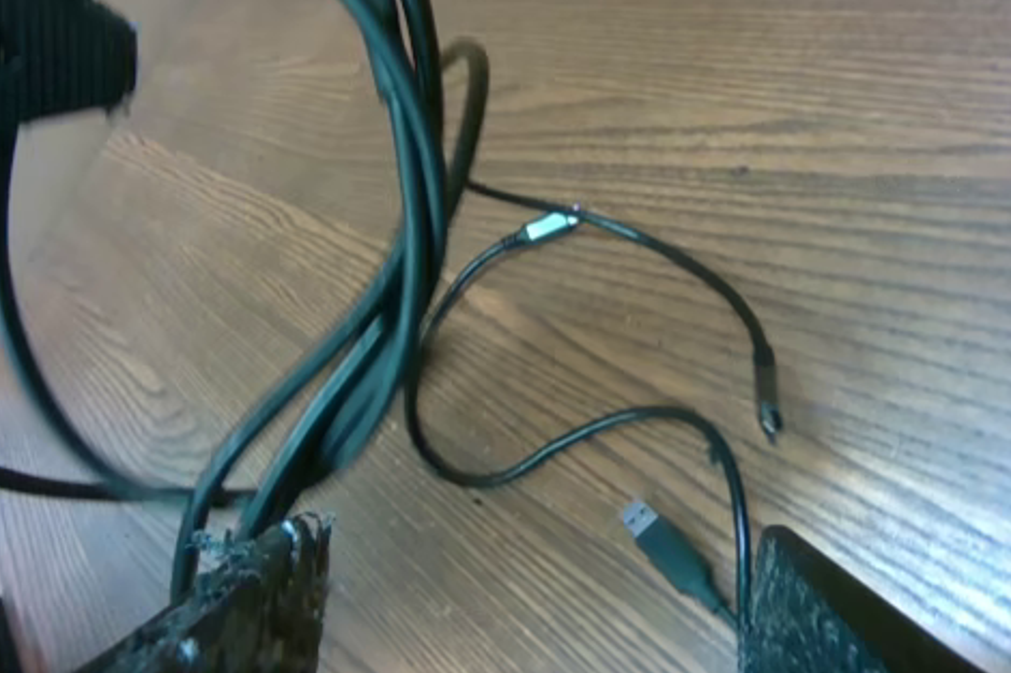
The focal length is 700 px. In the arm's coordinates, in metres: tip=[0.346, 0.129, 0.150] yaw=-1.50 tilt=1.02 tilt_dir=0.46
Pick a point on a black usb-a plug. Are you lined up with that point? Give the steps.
Black usb-a plug: at (672, 553)
Going straight down, the gripper lands at: (823, 616)
Offset right in the image: about -0.047 m
Offset up in the image: about 0.021 m
Image right, in the arm's axes = (cos(yaw), sin(yaw)) = (cos(-1.50), sin(-1.50)) = (0.071, -0.997)
Image up, in the arm's axes = (-sin(yaw), cos(yaw)) = (0.997, 0.071)
Move = offset right * image right + offset up * image up = -0.047 * (0.071, -0.997) + 0.021 * (0.997, 0.071) = (0.018, 0.048) m
Goal = tip + move = (0.346, 0.129) + (0.018, 0.048) = (0.364, 0.177) m
Distance to move = sqrt(0.018^2 + 0.048^2) = 0.051 m
Lined up (within 0.02 m)? 0.051 >= 0.02, so no
